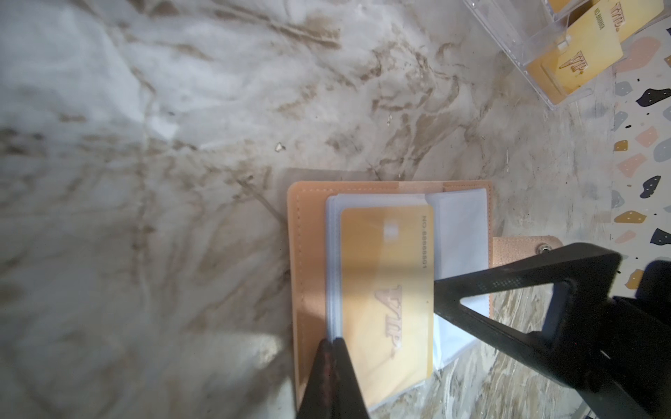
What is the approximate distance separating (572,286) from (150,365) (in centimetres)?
17.2

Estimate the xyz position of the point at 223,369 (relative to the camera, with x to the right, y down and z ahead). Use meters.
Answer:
(-0.038, 0.049, 0.083)

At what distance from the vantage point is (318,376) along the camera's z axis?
0.073 meters

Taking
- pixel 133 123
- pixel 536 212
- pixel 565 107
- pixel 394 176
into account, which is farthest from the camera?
pixel 565 107

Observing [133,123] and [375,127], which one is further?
[375,127]

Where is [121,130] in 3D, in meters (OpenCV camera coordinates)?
(-0.059, -0.024, 0.067)

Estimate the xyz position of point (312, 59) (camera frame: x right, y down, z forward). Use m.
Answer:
(-0.008, -0.063, 0.099)

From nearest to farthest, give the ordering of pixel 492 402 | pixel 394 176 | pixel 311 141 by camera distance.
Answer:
pixel 311 141 < pixel 394 176 < pixel 492 402

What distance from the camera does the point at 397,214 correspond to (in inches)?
4.24

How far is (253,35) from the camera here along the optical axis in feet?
0.281

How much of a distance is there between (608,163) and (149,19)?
2.263 feet

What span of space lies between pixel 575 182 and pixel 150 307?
1.523 ft

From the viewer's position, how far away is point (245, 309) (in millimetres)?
86

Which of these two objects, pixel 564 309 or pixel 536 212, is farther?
pixel 536 212

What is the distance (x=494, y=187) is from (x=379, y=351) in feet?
0.528

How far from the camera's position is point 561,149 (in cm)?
28.4

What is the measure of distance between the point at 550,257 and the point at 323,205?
115mm

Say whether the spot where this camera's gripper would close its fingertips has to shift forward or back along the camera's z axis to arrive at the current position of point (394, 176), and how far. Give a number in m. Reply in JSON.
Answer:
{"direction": "forward", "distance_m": 0.033}

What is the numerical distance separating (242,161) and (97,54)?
0.142 ft

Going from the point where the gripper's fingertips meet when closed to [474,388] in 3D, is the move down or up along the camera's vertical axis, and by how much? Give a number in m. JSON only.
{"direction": "down", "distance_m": 0.070}

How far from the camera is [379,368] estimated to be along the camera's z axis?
10.8cm

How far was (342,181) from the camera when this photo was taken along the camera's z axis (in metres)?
0.109

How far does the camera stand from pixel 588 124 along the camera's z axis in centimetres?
35.3

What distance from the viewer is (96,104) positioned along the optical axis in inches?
2.51

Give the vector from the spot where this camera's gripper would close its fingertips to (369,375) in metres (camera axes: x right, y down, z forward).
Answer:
(0.018, 0.014, 0.011)

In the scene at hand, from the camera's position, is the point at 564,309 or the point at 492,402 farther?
the point at 492,402

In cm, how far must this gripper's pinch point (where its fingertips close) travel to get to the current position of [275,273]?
3.8
